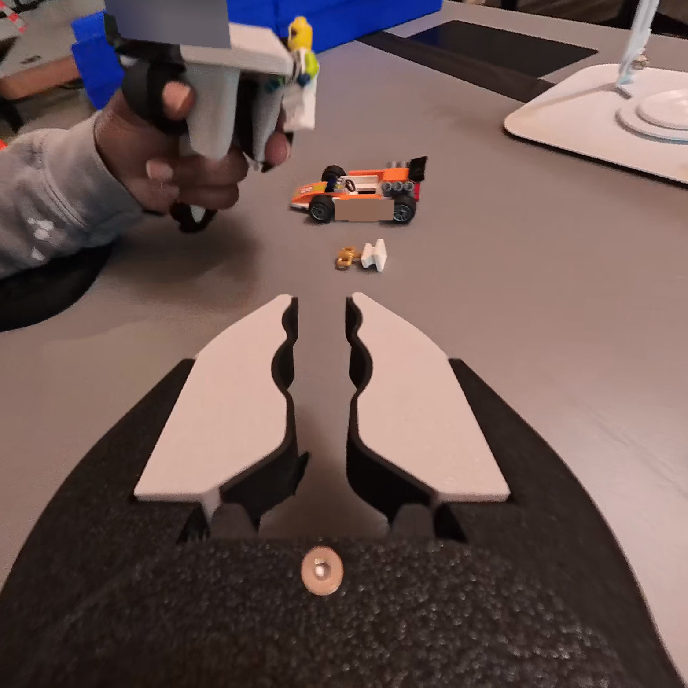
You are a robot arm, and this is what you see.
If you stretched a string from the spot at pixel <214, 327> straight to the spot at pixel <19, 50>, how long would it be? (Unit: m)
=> 0.908
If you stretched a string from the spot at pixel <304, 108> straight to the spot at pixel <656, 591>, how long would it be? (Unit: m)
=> 0.227
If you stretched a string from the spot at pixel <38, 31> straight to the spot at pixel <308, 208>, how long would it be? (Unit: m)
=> 1.051
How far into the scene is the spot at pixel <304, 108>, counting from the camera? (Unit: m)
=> 0.144
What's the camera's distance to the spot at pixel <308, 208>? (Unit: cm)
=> 28.0
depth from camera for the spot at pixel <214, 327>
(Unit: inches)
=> 9.3
